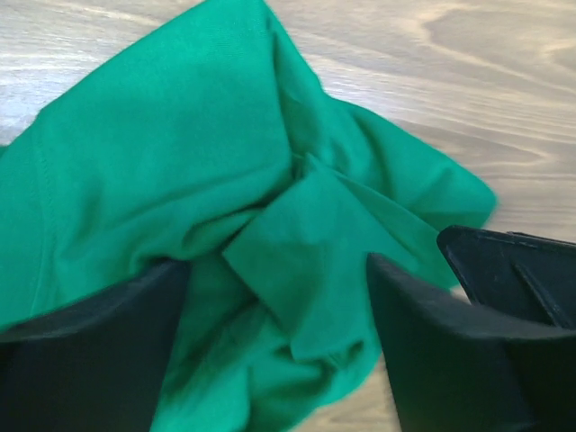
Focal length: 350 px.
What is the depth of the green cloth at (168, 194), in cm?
16.8
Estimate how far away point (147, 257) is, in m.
0.145
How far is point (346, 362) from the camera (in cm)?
18.9
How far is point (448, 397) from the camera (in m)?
0.072
